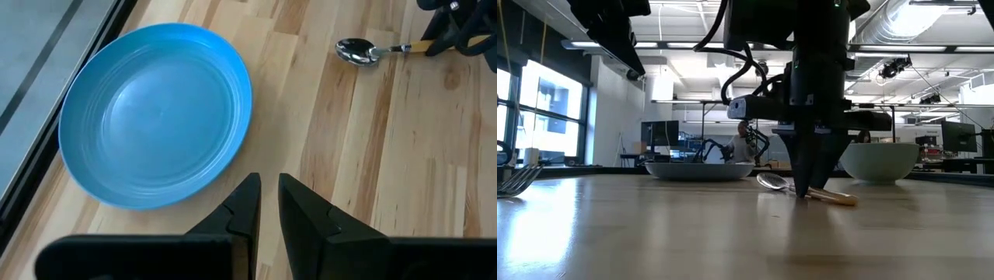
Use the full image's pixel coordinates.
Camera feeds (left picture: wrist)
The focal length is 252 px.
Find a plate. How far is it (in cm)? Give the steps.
Location: (156, 125)
Edges: (82, 188), (228, 44)
Size in the image = sqrt((228 - 82)^2 + (188 - 44)^2) = 205 px
True size ≈ 24.5 cm
Depth = focal length * true size / size in the image = 252 * 24.5 / 205 = 30.1 cm
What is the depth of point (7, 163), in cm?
139.0
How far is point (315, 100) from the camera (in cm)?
31.8
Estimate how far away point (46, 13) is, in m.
1.72
